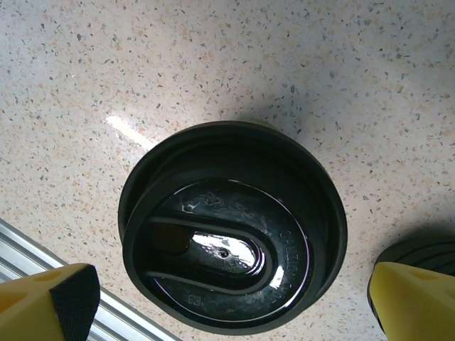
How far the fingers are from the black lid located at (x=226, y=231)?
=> 1.6 cm.
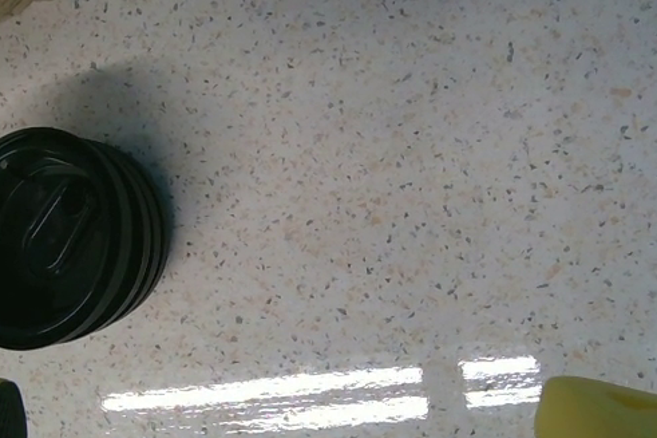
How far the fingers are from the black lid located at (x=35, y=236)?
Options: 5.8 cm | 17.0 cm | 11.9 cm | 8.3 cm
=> 17.0 cm
